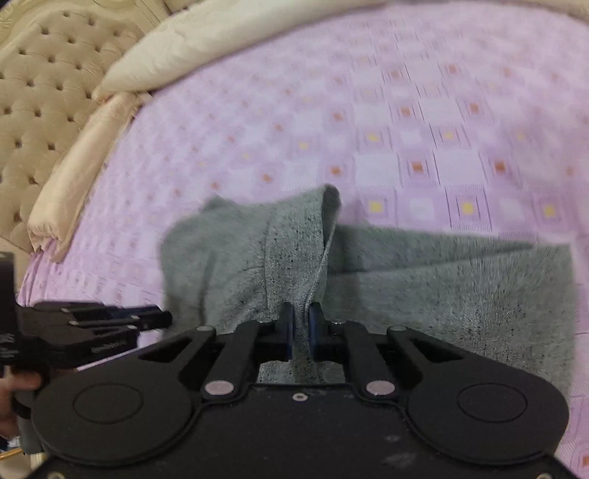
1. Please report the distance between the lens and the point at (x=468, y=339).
13.2 centimetres.
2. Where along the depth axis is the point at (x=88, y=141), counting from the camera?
71.6 centimetres.
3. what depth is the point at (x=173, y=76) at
72.2 centimetres.
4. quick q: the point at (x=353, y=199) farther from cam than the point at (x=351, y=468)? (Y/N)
Y.
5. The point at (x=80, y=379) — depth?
4.9 centimetres.
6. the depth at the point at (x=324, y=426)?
4.8 centimetres.
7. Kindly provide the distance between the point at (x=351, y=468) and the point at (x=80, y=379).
6.7 centimetres.
